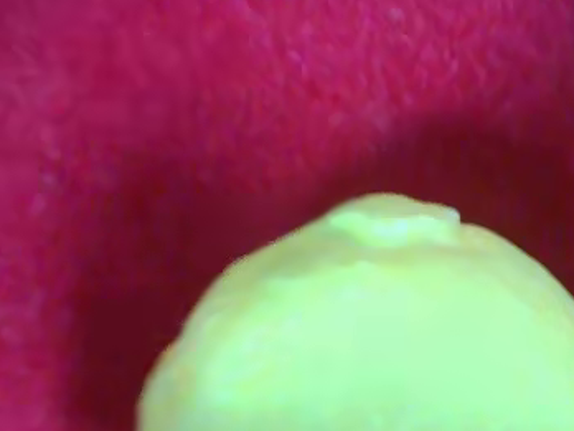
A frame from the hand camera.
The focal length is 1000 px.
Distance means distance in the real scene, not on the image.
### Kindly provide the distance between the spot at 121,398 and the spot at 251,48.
About 56 mm

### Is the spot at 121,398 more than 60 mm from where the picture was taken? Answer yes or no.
Yes

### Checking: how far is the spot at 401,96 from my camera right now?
About 144 mm

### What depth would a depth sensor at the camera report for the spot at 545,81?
About 142 mm

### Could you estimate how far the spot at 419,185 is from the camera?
About 144 mm

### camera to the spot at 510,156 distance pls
About 143 mm

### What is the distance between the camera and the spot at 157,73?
About 147 mm

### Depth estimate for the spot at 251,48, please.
About 145 mm

